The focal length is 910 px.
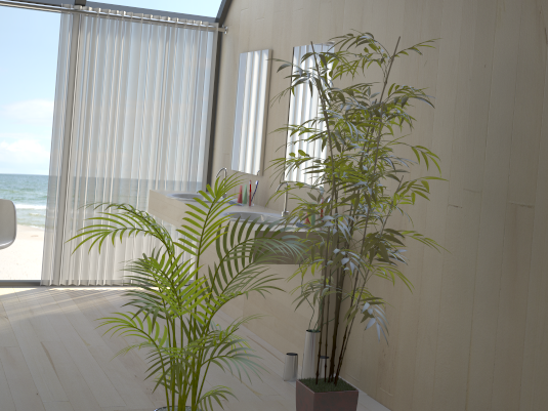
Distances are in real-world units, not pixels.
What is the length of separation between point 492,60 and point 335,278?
1.71 m

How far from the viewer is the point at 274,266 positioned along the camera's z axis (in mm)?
5609

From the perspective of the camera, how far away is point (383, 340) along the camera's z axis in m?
4.53

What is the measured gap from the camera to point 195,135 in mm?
7211

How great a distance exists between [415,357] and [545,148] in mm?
1321

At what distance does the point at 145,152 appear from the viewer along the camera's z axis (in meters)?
7.08

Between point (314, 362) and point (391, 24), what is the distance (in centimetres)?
177

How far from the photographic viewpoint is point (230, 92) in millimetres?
6994

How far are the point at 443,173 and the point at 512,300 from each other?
0.75m

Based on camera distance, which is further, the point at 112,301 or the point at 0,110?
the point at 0,110

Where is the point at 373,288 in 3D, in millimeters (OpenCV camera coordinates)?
(510, 423, 4652)

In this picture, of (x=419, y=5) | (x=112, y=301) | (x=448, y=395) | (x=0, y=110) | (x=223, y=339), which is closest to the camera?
(x=223, y=339)

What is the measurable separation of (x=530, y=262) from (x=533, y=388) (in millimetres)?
470

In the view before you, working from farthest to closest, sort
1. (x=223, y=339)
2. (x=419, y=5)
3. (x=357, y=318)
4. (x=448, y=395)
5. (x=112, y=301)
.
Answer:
(x=112, y=301) → (x=357, y=318) → (x=419, y=5) → (x=448, y=395) → (x=223, y=339)

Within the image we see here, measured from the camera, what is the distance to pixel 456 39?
3.97 m

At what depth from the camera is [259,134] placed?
20.6 ft

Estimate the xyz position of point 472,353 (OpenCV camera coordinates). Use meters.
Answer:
(0.83, 0.62, 3.78)

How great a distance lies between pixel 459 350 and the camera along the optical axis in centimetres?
388

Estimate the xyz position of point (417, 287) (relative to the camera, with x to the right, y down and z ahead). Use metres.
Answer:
(0.67, 0.38, 4.24)

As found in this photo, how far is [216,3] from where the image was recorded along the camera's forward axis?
16987mm

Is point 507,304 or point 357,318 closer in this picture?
point 507,304

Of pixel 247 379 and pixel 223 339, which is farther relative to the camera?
pixel 247 379

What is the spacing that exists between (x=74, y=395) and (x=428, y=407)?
1651 millimetres
